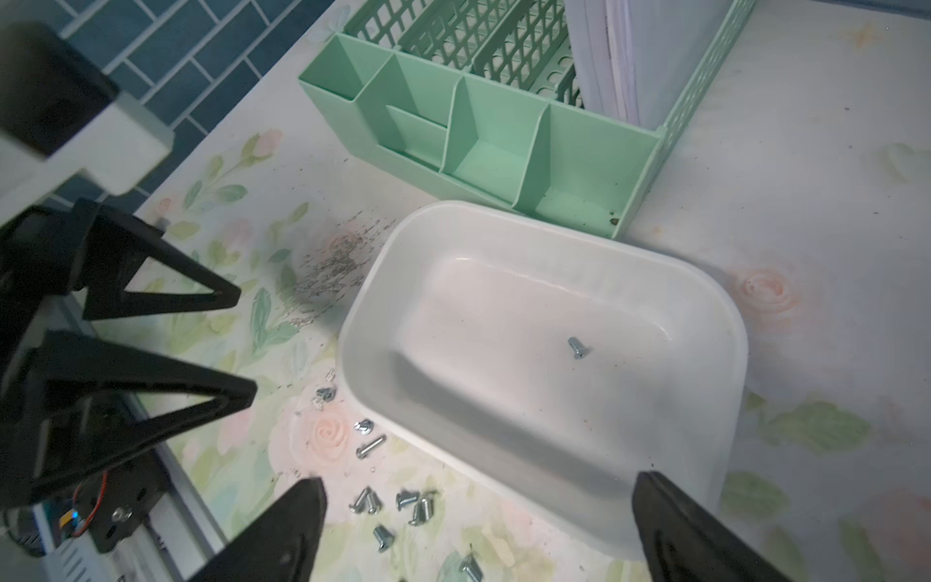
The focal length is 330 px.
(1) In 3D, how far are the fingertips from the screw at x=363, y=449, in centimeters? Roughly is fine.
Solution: 21 cm
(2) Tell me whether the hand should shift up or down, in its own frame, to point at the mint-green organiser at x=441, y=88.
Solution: up
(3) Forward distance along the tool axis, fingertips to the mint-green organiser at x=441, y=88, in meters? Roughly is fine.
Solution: 0.28 m
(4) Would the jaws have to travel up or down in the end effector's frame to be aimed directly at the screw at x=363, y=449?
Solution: down
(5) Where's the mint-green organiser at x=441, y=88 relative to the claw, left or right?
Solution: left
